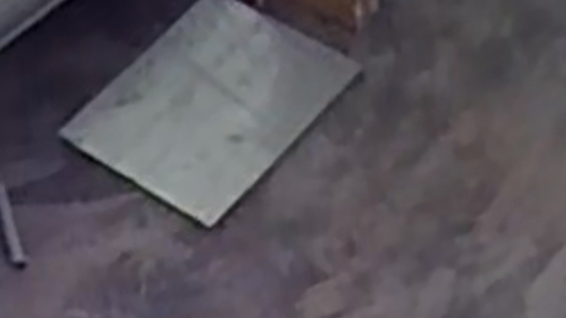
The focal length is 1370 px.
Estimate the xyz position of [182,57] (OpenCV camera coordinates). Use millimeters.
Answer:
(-127, -128, 1745)

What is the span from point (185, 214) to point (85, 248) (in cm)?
12.2

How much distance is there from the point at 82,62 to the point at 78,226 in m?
0.254

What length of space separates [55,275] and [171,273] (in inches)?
5.30

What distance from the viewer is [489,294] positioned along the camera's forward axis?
1496 mm

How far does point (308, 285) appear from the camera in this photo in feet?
5.002

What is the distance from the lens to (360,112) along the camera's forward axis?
1680 mm

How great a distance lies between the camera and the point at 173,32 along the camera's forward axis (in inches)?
67.92

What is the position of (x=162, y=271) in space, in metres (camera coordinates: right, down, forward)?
(-0.137, 0.128, 1.550)

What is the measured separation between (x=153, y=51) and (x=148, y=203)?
0.229 m

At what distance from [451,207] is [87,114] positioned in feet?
1.537

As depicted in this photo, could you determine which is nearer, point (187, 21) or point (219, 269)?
point (219, 269)

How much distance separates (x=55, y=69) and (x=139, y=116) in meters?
0.125

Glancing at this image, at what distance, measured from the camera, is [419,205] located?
1.583 metres

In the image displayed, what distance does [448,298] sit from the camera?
1.499 metres

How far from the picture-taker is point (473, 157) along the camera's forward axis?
1610 millimetres

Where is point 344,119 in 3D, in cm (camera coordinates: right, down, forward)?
(7.4, -4.8, 167.1)

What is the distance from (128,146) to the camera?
5.525 ft

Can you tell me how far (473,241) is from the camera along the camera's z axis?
5.069ft
